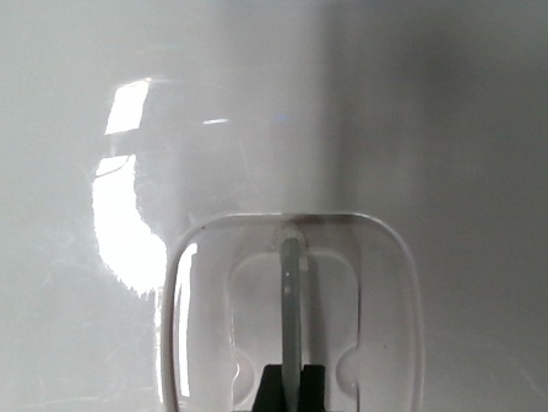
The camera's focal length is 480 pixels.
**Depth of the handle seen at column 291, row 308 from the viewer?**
0.170 m

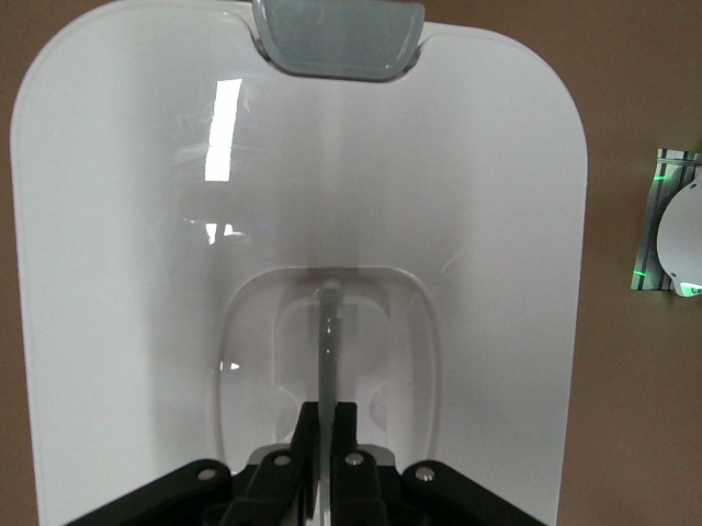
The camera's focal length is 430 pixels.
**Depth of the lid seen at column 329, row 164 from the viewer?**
0.181 m

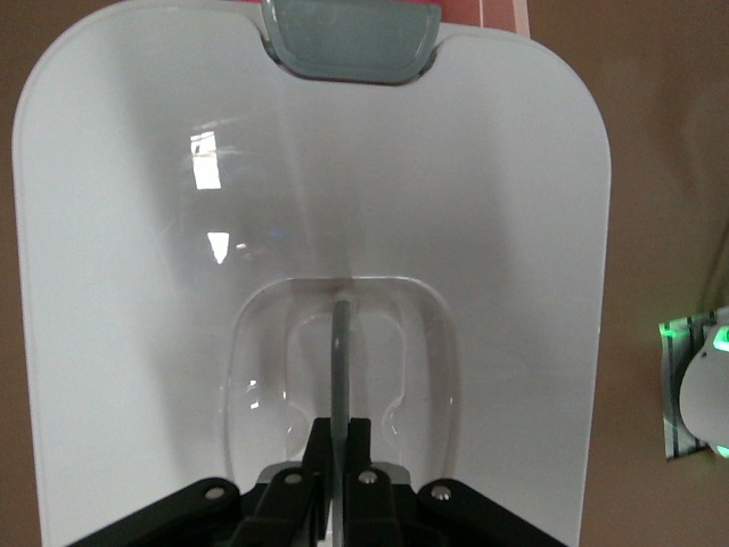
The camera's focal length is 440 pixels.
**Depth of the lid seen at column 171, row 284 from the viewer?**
0.181 m

